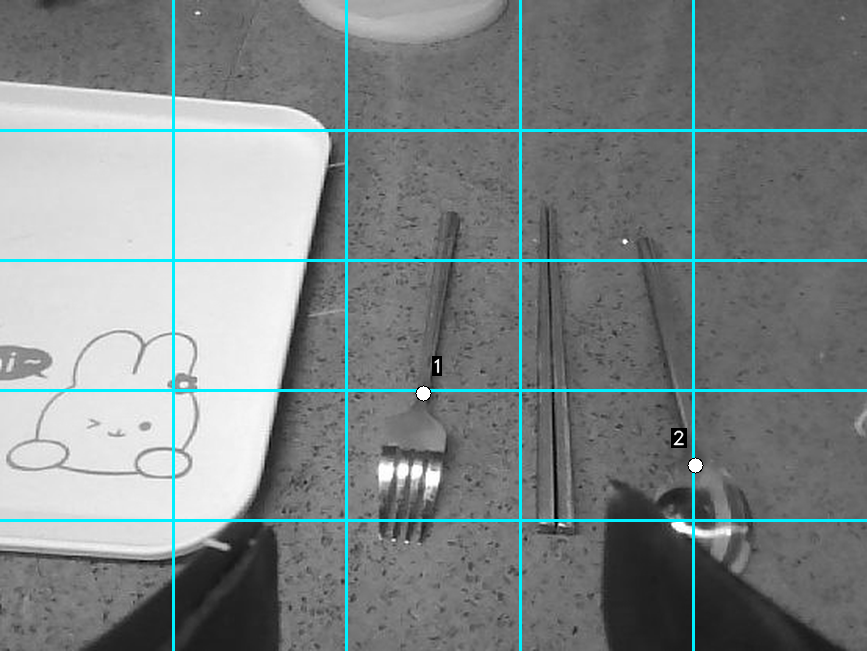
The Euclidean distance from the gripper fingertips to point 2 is 22 centimetres.
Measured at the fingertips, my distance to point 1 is 20 centimetres.
